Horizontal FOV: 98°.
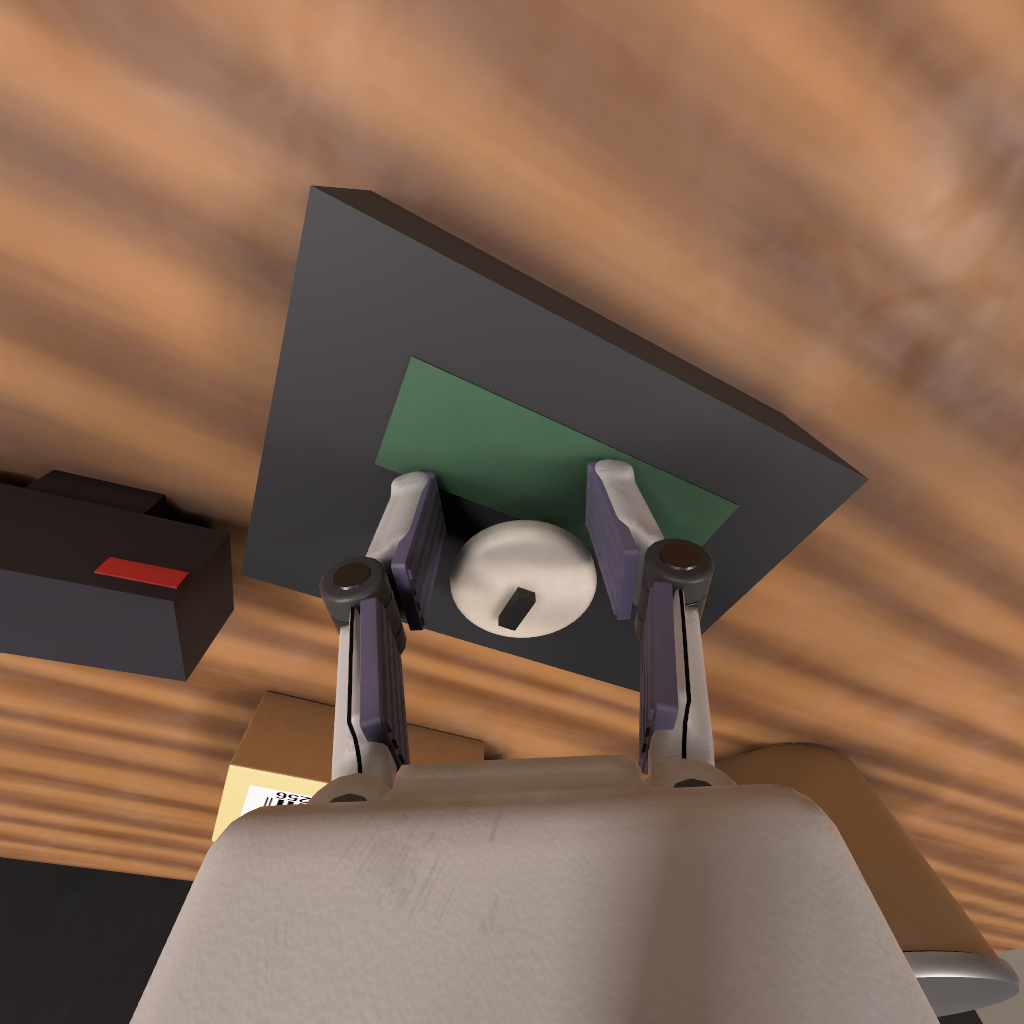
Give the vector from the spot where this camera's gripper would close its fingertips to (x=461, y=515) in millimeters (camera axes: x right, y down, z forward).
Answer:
(-18, -2, 16)

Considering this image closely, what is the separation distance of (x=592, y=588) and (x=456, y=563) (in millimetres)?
44

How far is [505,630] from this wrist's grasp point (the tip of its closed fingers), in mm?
42

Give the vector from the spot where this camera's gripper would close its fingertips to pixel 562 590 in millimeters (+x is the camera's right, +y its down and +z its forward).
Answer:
(15, 22, 6)

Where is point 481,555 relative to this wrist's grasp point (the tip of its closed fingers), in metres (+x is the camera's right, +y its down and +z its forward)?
(-0.010, 0.010, -0.002)

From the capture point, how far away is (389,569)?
11.2cm

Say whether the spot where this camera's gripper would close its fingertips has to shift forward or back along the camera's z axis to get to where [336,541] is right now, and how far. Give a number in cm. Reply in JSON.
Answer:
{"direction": "forward", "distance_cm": 2.2}

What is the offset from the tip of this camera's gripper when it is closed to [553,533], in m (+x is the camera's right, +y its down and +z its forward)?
(0.012, 0.003, -0.003)

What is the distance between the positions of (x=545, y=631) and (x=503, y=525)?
1.74 inches

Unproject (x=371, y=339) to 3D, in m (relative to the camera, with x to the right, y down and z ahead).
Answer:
(-0.038, -0.046, 0.119)

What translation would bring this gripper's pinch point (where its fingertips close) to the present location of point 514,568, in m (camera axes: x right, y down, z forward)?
(0.000, 0.014, 0.001)

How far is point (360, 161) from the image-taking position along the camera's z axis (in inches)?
5.55

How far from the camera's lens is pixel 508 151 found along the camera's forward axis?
140 mm

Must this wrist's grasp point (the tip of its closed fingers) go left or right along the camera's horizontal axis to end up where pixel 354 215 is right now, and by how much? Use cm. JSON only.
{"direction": "left", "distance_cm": 3.7}

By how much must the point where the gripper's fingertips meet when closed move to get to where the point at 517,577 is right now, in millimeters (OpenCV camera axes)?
(1, 17, 3)

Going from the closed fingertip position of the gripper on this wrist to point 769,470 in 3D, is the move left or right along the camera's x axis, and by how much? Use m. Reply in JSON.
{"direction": "right", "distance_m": 0.082}

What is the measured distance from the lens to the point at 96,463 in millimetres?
201

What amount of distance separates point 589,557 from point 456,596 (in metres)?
0.044

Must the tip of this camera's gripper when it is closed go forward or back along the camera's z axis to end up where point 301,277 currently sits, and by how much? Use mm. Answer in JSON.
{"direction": "back", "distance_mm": 26}

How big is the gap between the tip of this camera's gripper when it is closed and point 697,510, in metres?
0.064
